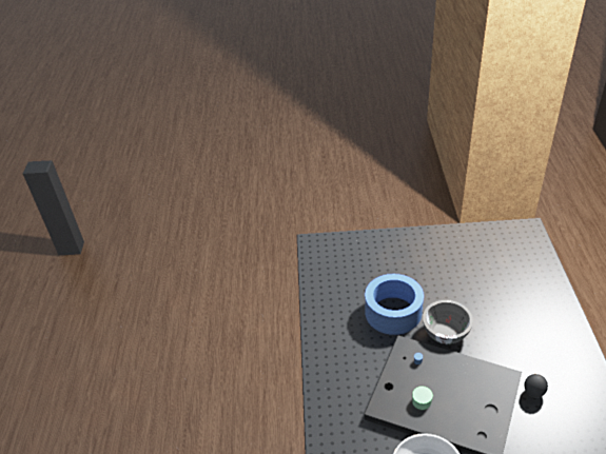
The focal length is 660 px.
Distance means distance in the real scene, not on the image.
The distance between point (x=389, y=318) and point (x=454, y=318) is 0.125 meters.
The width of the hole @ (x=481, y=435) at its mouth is 0.015 meters.
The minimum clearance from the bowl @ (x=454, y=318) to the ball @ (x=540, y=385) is 0.120 meters.
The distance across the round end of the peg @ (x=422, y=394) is 0.031 meters.
